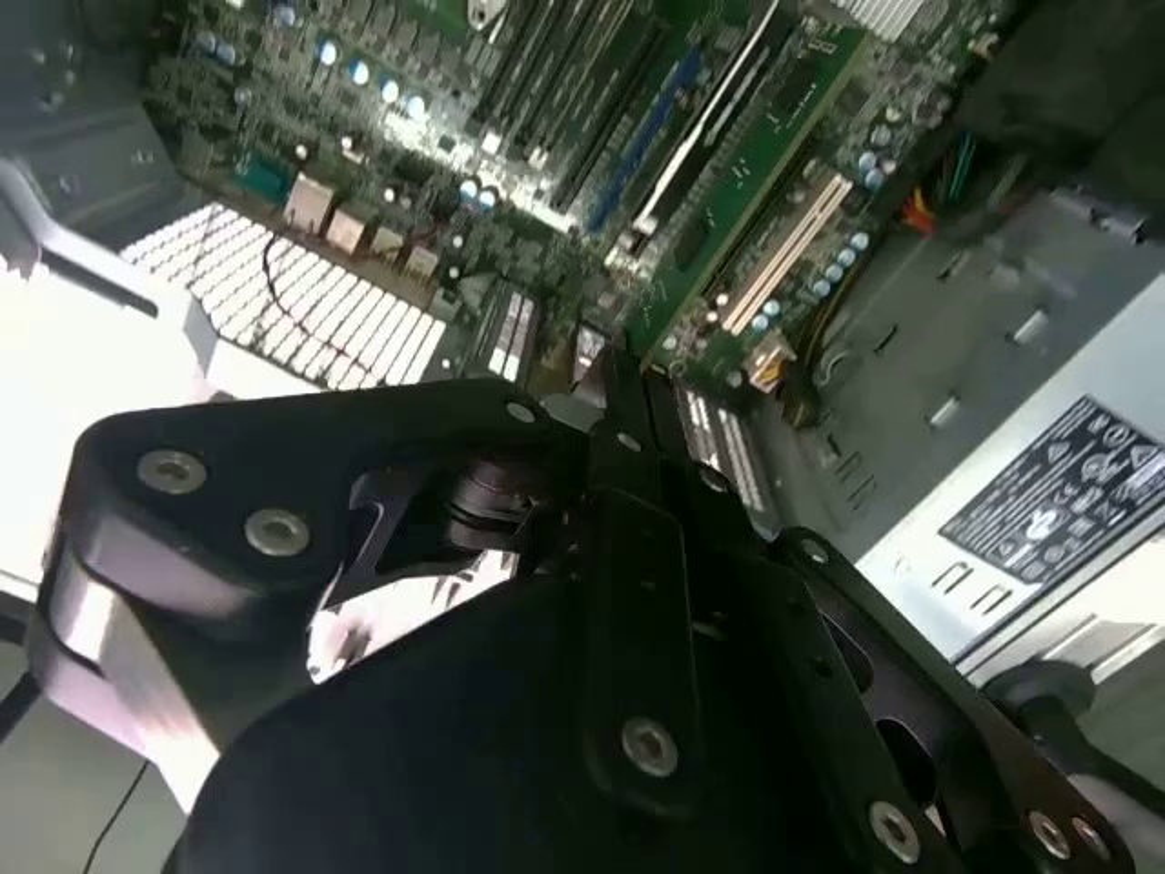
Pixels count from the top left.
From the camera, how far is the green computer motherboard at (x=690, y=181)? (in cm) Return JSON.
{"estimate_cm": 26.6}
